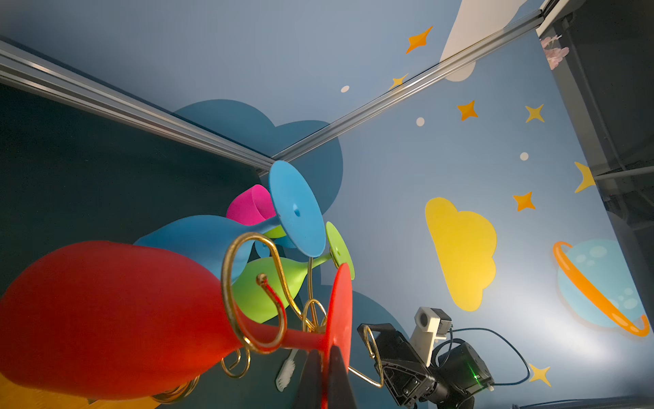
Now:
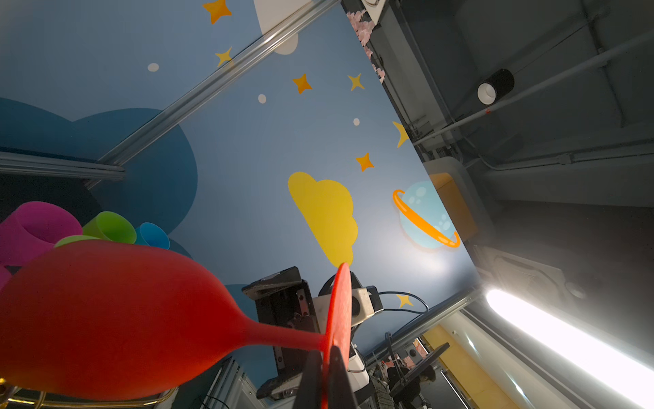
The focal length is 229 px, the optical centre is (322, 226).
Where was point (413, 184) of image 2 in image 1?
[587, 240]
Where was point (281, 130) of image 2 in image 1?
[431, 153]
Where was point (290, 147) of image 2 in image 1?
[436, 171]
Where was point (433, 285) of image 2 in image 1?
[590, 372]
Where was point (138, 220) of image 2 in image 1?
hidden
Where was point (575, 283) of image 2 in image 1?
out of view
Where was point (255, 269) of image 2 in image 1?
[371, 281]
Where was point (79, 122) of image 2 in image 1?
[280, 127]
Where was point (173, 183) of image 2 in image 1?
[320, 185]
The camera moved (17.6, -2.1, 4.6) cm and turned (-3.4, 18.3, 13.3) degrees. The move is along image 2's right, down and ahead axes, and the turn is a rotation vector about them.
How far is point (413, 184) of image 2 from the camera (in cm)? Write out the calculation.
In image 1: (587, 240)
Lens distortion: small
With the camera's turn undone = (587, 240) rotated by (3.4, -18.3, -13.3) degrees = (456, 185)
Shift in x = 456 - 413 = 43 px
Pixels from centre = 456 - 322 = 134 px
Depth = (focal length × move right - pixels from centre × move ahead) / shift = (229 × 17.6 - 134 × 4.6) / 43 = (4030.4 - 616.4) / 43 = 3414 / 43 = 79.4 cm
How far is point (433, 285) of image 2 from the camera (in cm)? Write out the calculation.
In image 1: (590, 372)
Lens distortion: small, but non-square pixels can throw off triangulation
Depth by eye ≈ 85.4 cm
